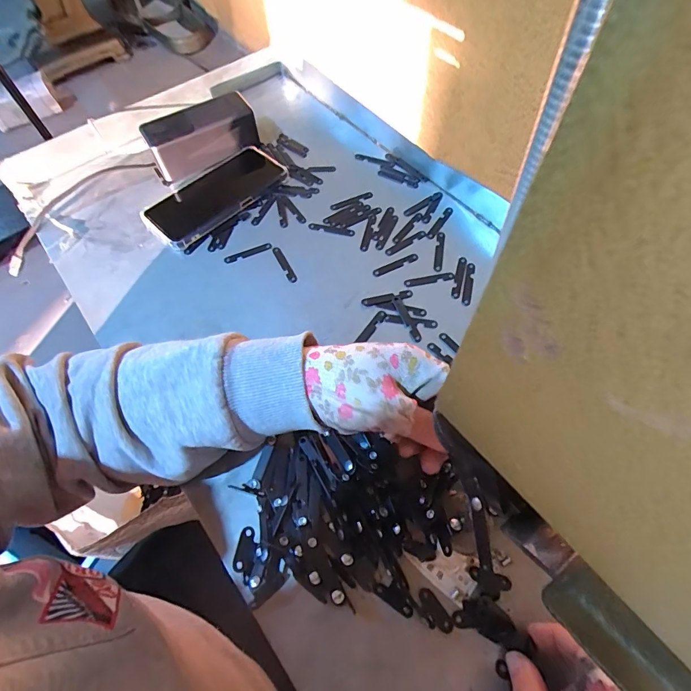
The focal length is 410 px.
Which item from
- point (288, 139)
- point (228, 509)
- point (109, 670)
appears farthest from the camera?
point (288, 139)

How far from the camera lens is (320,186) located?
0.489 metres

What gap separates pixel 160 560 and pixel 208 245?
1.118 feet

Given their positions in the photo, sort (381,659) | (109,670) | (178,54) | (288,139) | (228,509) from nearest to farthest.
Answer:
1. (109,670)
2. (381,659)
3. (228,509)
4. (288,139)
5. (178,54)

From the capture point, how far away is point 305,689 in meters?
0.263

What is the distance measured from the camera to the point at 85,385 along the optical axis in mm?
282

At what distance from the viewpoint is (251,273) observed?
43.2 cm

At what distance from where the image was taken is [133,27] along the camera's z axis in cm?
213.0

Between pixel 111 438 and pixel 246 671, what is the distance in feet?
0.810

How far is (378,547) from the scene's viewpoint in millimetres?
294

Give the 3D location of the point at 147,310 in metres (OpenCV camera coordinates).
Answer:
(-0.197, -0.035, 0.412)

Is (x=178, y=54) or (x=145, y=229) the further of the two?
(x=178, y=54)

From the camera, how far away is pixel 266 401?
0.270 metres

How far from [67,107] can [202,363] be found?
246.9cm

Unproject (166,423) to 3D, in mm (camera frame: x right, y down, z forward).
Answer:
(-118, 51, 272)

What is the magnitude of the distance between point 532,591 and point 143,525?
0.402 metres

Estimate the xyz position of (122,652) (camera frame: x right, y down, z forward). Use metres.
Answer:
(-0.133, 0.183, 0.247)

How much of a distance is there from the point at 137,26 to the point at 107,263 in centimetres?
238.2

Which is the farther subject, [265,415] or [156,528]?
[156,528]

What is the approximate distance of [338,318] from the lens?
402mm

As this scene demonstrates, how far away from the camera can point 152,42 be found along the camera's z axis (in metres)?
2.135

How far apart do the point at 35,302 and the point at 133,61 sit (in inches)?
49.02
